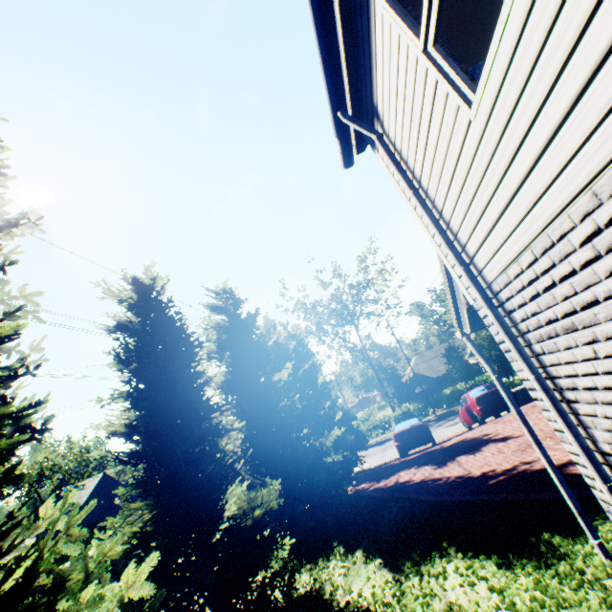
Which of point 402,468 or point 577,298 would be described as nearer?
point 577,298

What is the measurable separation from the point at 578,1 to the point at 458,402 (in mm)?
41705

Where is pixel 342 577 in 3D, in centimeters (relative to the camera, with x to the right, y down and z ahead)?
(82, 604, 682)

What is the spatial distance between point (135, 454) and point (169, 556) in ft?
7.02

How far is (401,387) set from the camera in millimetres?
34562

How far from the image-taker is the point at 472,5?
384cm

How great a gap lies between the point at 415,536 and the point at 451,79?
7988mm

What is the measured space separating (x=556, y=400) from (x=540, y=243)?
1.67 m

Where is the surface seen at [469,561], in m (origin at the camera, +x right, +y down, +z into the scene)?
(2.66, 4.17, 4.99)

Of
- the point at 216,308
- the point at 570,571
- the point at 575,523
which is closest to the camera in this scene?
the point at 570,571

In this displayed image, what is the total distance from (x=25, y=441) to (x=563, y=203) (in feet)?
19.5

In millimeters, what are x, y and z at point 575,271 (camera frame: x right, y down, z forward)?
(1816, -235, 2064)

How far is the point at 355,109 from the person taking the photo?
457cm

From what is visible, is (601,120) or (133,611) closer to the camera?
(601,120)

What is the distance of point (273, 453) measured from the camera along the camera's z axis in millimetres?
11539

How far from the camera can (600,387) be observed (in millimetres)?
2355

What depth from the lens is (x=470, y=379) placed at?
33.8 meters

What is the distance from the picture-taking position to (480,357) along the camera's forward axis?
15.7ft

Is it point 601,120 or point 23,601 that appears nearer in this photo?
point 601,120

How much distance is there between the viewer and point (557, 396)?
3008 mm

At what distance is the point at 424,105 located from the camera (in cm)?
291

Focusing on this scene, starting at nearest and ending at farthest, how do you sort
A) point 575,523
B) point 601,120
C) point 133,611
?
point 601,120, point 575,523, point 133,611

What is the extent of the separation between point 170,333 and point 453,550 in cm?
774
